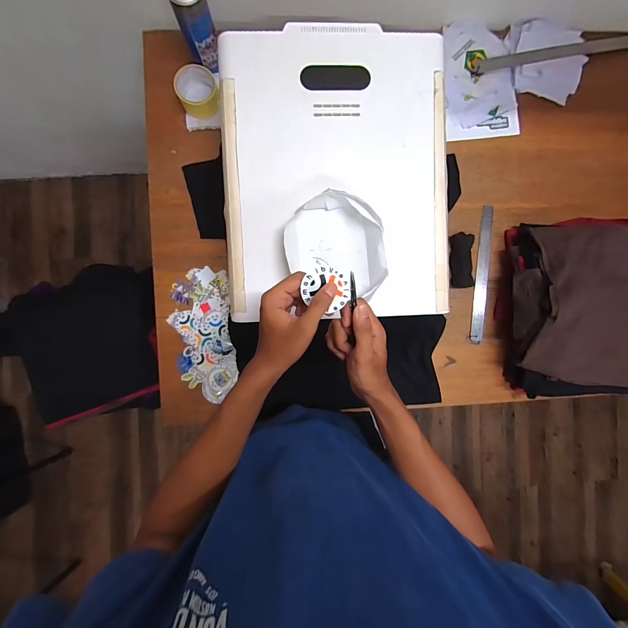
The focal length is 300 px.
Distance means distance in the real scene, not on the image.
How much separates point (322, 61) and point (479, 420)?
1658 mm

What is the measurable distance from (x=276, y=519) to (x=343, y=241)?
41.7cm

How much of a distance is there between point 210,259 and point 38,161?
1.49 metres

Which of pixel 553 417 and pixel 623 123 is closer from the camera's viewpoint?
pixel 623 123

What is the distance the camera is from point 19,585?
140.5 cm

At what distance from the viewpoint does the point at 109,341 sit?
109.2cm

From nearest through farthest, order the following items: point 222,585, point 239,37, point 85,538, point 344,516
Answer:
point 222,585 → point 344,516 → point 239,37 → point 85,538

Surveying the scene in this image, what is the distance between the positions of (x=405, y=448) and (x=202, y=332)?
48.6cm

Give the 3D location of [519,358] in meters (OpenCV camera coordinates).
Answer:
(0.439, 0.095, 0.637)

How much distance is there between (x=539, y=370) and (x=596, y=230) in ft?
1.04

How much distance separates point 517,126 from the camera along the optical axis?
0.71 m

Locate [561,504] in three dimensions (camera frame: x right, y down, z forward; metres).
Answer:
(1.336, 1.030, 1.610)

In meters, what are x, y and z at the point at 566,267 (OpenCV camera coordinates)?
(0.508, -0.093, 0.599)

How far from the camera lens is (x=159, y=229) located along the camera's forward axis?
673 millimetres

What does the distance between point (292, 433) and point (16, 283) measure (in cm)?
175.0

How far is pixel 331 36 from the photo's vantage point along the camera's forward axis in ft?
1.71

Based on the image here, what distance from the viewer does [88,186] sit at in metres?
1.44

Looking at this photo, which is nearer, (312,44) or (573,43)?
(312,44)

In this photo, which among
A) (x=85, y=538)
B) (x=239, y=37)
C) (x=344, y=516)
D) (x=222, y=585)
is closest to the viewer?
(x=222, y=585)

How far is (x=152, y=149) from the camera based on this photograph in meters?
0.67

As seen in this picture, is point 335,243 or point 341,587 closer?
point 341,587

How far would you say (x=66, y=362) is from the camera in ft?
3.30

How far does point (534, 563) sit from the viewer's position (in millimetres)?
1566
